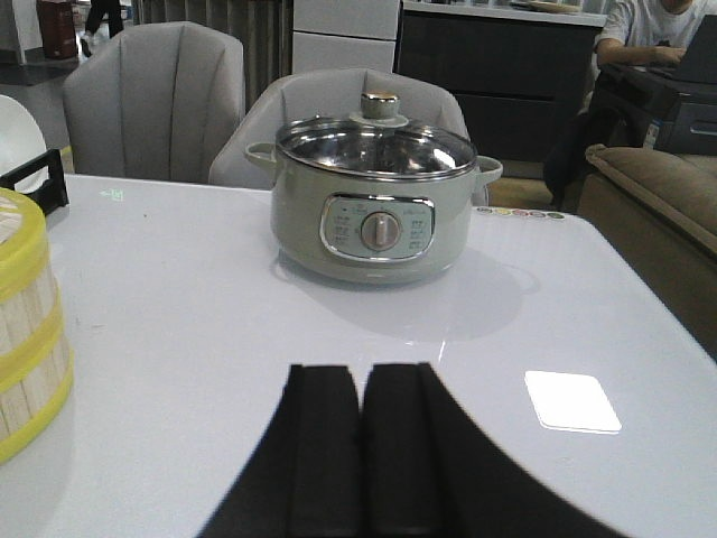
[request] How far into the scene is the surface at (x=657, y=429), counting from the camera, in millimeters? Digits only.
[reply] 461
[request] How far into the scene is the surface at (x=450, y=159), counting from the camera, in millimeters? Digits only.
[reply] 612
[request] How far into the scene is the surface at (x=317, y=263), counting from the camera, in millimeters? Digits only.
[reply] 611
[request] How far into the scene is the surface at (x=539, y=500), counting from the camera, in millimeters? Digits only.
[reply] 74
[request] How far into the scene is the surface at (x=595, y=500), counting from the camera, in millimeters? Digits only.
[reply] 388
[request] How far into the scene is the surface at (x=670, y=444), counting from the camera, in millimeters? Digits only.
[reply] 448
